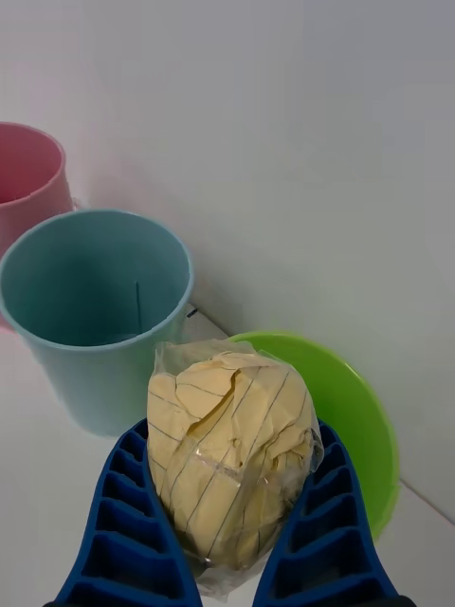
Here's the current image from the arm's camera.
Input: camera to the surface at x=207, y=314 distance pls
[1] 29 cm
[2] 220 cm
[3] 57 cm
[4] 112 cm
Output: [3] 57 cm
Input: camera to the surface at x=401, y=377 distance pls
[1] 9 cm
[2] 19 cm
[3] 38 cm
Output: [3] 38 cm
Input: camera to the surface at x=325, y=114 distance pls
[1] 50 cm
[2] 156 cm
[3] 28 cm
[4] 88 cm
Output: [3] 28 cm
Input: camera to the surface at x=313, y=82 distance pls
[1] 40 cm
[2] 27 cm
[3] 18 cm
Output: [2] 27 cm
